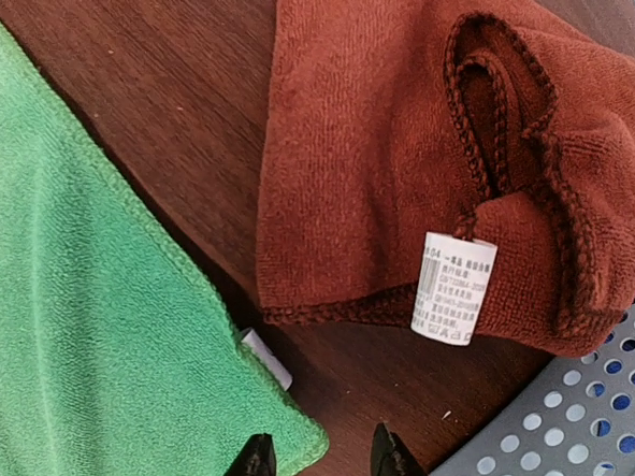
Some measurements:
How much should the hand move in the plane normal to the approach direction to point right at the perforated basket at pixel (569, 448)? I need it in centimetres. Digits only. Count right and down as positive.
+10.3, +3.1
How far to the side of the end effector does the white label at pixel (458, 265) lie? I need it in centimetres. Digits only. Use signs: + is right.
+3.0
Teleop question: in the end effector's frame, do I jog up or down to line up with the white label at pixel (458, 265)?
up
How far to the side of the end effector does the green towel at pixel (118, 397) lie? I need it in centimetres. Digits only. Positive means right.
-8.0
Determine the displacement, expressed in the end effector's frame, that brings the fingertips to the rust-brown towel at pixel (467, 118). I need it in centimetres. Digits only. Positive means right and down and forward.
+4.6, -8.5, +5.1
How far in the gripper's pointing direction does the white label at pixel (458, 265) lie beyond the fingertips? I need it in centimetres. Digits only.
0.8
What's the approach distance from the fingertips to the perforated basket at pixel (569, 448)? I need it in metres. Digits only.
0.008
